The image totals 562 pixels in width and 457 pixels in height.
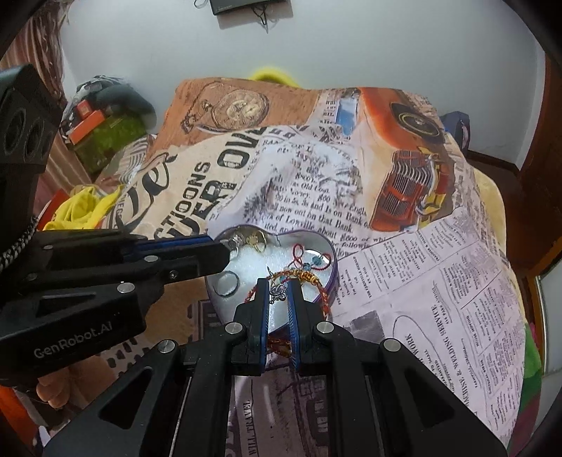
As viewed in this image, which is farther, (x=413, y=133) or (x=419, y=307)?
(x=413, y=133)

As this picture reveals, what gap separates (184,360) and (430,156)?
413mm

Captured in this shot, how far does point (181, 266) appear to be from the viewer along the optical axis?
9.9 cm

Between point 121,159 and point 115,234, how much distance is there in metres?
1.05

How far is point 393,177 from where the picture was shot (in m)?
0.21

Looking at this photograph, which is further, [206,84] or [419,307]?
[206,84]

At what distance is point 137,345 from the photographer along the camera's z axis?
0.14 meters

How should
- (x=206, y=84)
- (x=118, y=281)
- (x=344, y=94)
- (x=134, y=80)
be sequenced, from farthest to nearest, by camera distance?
(x=134, y=80) → (x=344, y=94) → (x=206, y=84) → (x=118, y=281)

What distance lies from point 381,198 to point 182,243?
19.2 centimetres

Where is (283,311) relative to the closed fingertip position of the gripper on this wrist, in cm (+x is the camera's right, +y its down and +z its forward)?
(0.5, 1.6, 0.8)

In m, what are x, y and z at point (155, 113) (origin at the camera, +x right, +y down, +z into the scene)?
(-0.890, -0.898, 1.277)

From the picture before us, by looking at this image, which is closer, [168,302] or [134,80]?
[168,302]

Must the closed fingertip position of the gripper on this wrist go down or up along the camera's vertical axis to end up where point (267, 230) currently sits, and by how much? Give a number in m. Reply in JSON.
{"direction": "up", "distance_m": 0.038}

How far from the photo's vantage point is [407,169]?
0.743ft

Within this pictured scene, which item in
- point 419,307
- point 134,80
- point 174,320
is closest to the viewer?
point 419,307

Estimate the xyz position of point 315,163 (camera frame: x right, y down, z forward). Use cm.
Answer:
(4.7, -7.7, 23.1)

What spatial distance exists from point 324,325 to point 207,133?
43.3 cm

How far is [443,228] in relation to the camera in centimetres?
17.5

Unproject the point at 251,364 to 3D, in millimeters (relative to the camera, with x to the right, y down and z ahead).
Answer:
(-8, 47, 66)

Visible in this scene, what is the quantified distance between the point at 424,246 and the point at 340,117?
0.42 m

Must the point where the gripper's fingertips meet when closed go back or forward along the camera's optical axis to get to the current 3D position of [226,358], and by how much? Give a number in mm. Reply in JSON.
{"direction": "back", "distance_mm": 64}

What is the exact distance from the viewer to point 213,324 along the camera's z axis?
164mm

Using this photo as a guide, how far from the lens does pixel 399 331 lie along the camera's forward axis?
4.99 inches

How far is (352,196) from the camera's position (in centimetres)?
20.6

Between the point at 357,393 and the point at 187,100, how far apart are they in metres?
0.64

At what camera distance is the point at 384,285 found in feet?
0.51

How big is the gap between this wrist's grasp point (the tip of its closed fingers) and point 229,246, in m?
0.07
